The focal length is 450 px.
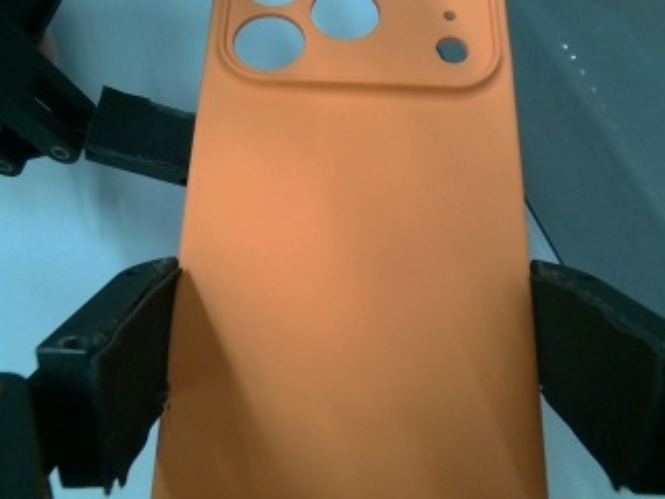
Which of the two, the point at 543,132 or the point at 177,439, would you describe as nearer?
the point at 177,439

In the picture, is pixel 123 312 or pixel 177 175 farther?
pixel 177 175

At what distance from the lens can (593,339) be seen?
7.1cm

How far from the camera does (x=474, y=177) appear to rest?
0.09 meters

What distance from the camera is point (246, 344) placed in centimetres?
8.0

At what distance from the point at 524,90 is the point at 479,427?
0.497 feet

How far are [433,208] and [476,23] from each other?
0.04 metres

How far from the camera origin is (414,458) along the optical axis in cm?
7.6

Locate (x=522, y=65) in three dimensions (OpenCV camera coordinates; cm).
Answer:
(7.7, -7.5, 18.8)

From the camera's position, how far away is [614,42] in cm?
19.3

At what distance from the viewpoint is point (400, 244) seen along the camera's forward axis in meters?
0.09

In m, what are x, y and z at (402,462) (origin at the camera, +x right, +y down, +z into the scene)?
(0.011, 0.035, 0.076)

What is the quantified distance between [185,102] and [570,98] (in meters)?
0.15

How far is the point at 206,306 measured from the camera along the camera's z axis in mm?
81

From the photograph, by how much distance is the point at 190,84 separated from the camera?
18.4cm

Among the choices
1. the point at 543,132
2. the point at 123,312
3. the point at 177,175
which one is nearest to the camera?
the point at 123,312

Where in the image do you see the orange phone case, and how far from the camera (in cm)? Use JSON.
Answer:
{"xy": [354, 258], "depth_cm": 8.4}

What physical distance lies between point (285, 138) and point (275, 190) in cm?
1.1
